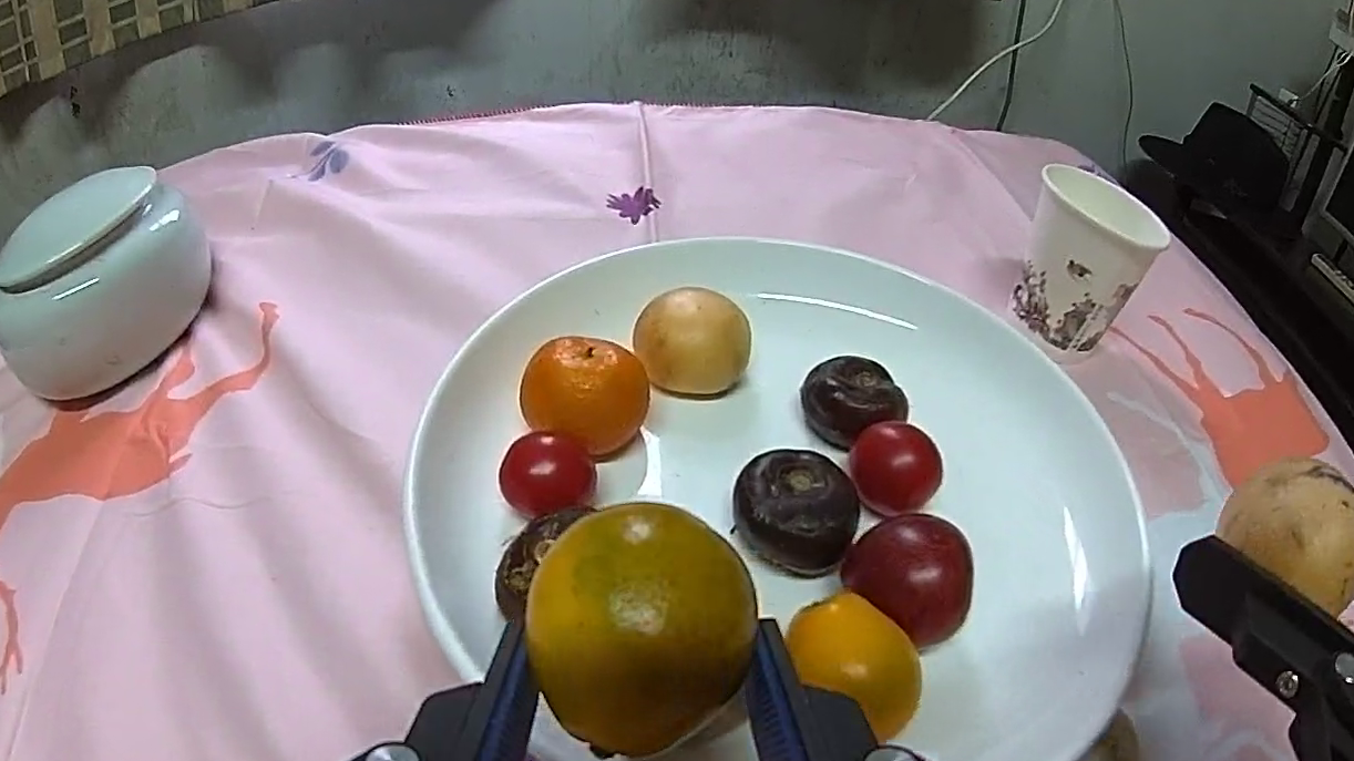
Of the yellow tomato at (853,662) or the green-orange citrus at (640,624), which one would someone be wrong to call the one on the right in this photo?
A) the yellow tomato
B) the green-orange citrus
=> B
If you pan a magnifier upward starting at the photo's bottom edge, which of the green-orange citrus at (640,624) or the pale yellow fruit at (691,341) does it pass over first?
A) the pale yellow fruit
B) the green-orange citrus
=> B
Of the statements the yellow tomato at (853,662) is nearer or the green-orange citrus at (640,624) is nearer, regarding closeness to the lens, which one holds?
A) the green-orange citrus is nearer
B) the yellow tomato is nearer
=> A
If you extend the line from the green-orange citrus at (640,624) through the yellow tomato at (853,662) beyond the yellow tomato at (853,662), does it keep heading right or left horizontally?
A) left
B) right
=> B
